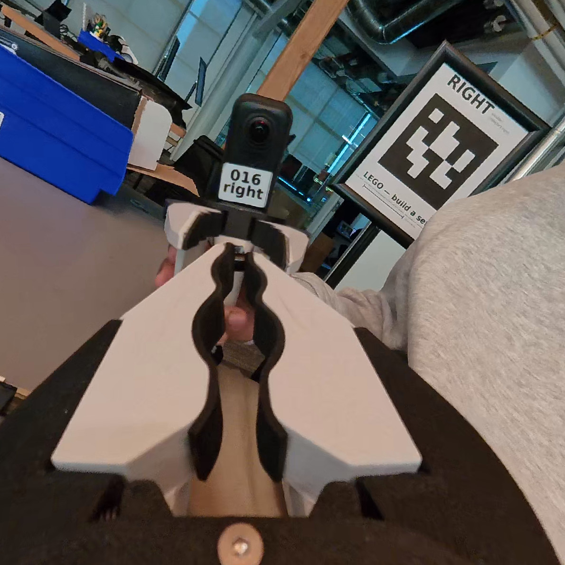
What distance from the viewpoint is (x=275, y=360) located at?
0.317 ft

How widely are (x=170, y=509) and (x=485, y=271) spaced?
29.3 cm

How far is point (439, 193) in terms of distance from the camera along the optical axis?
768mm

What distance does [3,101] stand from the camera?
14.40 inches

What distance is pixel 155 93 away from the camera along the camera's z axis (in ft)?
5.01

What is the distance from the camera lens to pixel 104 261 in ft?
1.13

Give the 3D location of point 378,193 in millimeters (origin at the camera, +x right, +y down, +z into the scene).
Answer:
(183, -175, 778)

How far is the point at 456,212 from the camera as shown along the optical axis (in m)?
0.35

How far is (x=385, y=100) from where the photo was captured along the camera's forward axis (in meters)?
5.15

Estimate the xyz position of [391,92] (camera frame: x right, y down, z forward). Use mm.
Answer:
(1309, -2342, 4921)

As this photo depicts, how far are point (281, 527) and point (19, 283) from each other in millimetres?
263

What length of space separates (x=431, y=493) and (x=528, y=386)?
0.21 meters

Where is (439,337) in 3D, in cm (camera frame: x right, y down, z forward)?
(10.7, 3.8, 27.7)

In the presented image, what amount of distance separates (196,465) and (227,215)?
0.691 ft

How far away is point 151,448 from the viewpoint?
64 mm

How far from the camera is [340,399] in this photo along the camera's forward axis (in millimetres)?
77

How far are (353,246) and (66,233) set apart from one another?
594 millimetres
